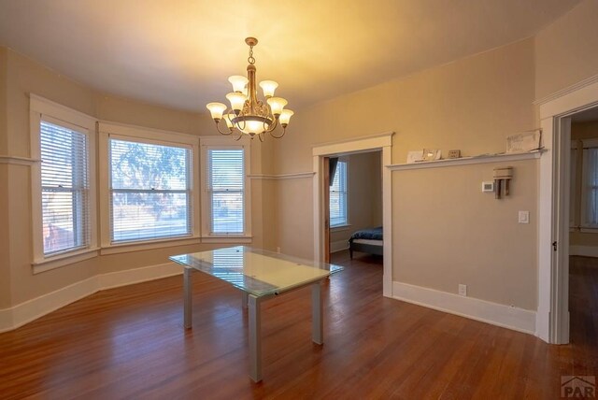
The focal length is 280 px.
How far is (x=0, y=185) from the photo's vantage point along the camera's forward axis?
2.85m

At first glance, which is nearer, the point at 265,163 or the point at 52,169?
the point at 52,169

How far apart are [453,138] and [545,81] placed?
874 mm

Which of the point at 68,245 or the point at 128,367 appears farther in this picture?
the point at 68,245

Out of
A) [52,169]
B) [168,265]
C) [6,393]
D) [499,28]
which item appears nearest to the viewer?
[6,393]

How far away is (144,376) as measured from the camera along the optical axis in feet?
7.07

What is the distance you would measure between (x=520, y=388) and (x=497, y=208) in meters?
1.61

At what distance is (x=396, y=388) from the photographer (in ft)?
6.62

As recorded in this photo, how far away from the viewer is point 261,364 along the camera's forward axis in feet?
7.02

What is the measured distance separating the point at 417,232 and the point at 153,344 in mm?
3074

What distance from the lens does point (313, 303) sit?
263cm

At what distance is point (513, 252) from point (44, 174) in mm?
5160

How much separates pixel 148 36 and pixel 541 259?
162 inches

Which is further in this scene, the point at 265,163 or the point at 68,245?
the point at 265,163

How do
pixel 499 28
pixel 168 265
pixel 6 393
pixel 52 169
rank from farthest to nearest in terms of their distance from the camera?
1. pixel 168 265
2. pixel 52 169
3. pixel 499 28
4. pixel 6 393

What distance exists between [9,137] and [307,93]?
341 cm

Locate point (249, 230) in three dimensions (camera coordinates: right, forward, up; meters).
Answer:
(-0.87, 5.02, -0.54)

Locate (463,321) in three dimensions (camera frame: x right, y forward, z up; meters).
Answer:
(1.76, 3.03, -1.29)

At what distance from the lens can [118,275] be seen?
13.9 feet

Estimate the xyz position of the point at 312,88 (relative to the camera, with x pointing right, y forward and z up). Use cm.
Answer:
(18, 388, 152)

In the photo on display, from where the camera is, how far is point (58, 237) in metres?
3.48

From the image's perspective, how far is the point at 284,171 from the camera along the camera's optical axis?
16.6ft

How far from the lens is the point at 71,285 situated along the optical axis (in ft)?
11.8
